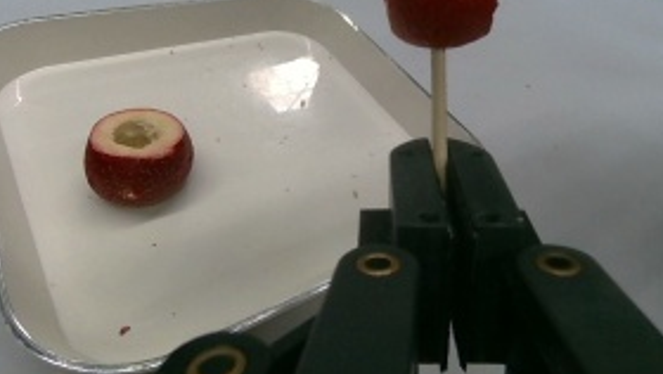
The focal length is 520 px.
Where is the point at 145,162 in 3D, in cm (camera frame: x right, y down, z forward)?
(-5.3, -0.7, 15.4)

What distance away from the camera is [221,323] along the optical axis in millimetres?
145

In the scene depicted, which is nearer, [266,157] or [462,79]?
[266,157]

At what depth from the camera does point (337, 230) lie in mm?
171

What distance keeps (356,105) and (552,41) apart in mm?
156

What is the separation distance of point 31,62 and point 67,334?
0.116 metres

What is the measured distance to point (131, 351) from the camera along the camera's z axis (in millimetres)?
137

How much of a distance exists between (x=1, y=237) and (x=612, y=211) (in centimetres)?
20.8

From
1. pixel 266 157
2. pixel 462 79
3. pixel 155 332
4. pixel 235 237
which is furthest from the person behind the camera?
pixel 462 79

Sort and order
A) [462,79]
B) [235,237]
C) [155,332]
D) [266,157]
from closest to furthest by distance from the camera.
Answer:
[155,332], [235,237], [266,157], [462,79]

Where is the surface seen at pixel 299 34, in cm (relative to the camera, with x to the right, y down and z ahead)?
(-1.5, -7.5, 25.0)

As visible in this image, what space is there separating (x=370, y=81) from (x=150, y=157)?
0.350 ft

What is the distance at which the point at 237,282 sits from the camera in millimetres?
154

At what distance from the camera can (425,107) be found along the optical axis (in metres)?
0.205

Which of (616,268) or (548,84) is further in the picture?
(548,84)

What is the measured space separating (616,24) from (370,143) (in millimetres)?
240

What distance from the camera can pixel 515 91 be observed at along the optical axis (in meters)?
0.252

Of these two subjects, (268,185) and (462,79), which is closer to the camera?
(268,185)

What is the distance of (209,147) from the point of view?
189 millimetres

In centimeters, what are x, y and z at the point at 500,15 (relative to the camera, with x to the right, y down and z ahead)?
(10.7, -10.9, 31.1)

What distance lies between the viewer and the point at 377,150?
0.663 ft

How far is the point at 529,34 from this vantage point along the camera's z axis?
11.72 inches

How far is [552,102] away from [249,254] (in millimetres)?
175
